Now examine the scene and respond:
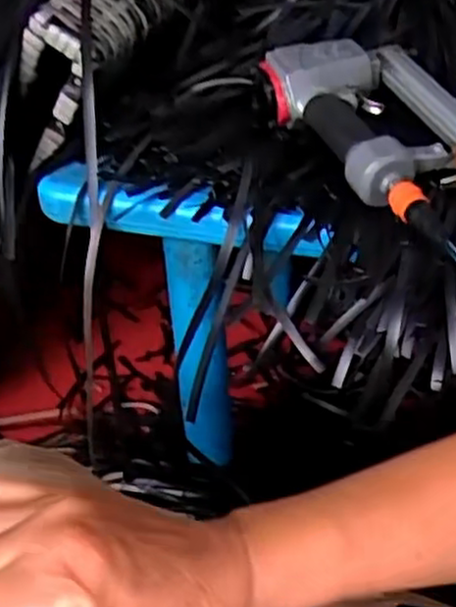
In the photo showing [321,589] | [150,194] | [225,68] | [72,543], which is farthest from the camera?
[225,68]

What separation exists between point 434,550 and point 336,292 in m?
0.31

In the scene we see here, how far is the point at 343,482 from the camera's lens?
34.1cm

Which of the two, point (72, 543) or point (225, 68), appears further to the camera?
point (225, 68)

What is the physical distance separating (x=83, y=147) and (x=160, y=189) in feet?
0.29

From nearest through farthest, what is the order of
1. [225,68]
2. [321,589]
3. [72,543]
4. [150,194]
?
[72,543]
[321,589]
[150,194]
[225,68]

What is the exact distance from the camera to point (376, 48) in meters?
0.74

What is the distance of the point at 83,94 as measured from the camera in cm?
69.1

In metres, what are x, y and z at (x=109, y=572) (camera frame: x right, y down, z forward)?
(-0.044, 0.101, 0.277)

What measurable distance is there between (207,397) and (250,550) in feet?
1.93

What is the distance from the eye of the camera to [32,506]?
1.015 feet

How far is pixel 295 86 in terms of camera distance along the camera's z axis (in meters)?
0.70

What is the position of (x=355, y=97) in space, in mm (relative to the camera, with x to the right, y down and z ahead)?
(123, -194, 703)

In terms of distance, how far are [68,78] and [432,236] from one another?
0.36m

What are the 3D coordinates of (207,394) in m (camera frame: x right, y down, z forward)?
(-0.023, 0.112, 0.894)

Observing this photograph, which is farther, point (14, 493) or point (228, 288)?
point (228, 288)

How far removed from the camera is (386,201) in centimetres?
62.1

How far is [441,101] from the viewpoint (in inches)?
26.79

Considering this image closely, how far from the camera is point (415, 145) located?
2.059 ft

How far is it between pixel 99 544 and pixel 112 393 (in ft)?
2.93

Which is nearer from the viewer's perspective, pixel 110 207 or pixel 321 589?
pixel 321 589

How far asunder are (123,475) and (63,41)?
21.90 inches

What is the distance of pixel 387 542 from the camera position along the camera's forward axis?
320 millimetres
